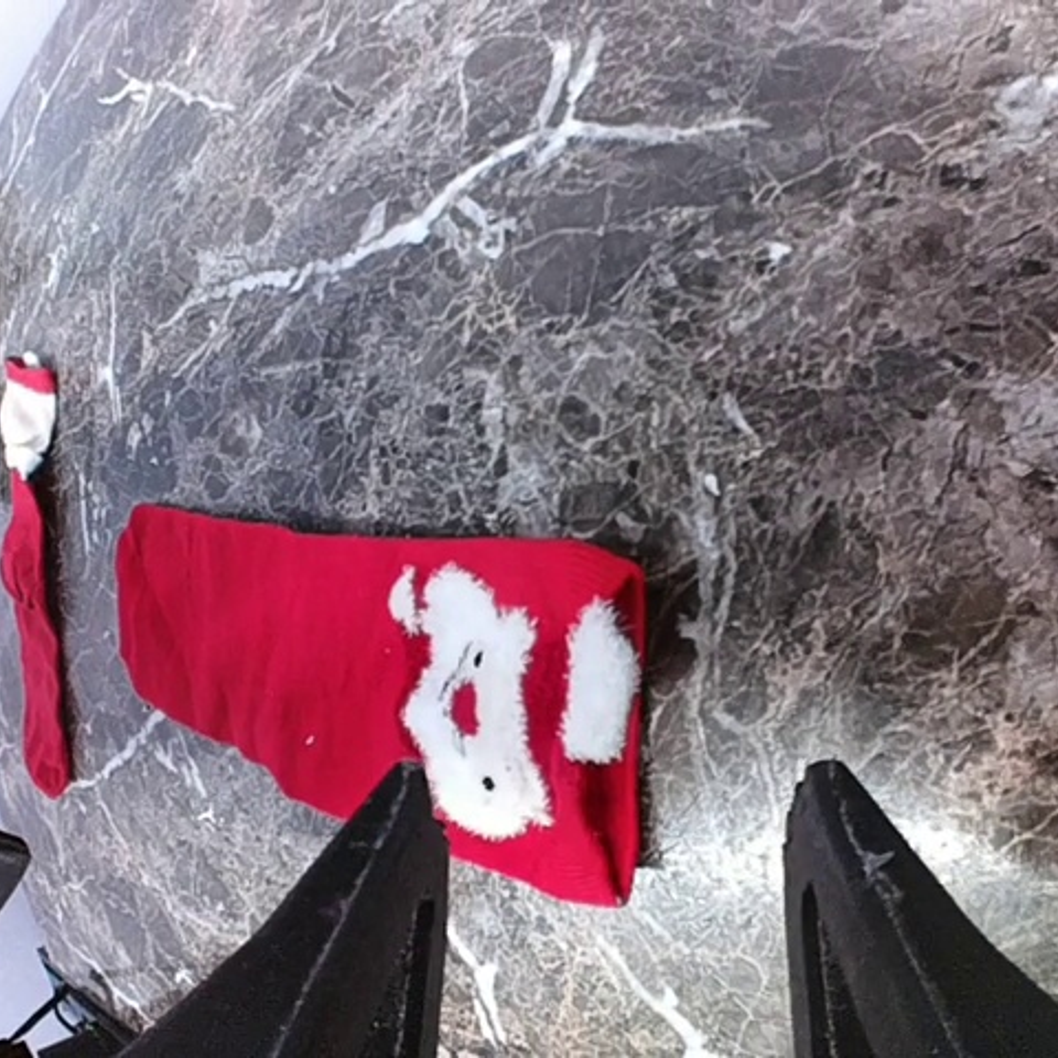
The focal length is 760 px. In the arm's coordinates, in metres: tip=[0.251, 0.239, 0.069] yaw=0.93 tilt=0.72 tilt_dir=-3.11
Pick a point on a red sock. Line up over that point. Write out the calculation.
Red sock: at (29, 402)
Where the gripper would land: (785, 676)
Error right in the image: about -0.393 m
Error up in the image: about 0.084 m
Image right, in the arm's axes = (cos(yaw), sin(yaw)) = (cos(0.93), sin(0.93)) = (0.598, 0.802)
Image up, in the arm's axes = (-sin(yaw), cos(yaw)) = (-0.802, 0.598)
Move = error right * image right + error up * image up = -0.393 * (0.598, 0.802) + 0.084 * (-0.802, 0.598) = (-0.302, -0.265) m
Target = tip + move = (0.251, 0.239) + (-0.302, -0.265) = (-0.051, -0.026) m
Distance to move = sqrt((-0.302)^2 + (-0.265)^2) = 0.402 m
Already lined up (within 0.02 m)? 0.402 >= 0.02, so no
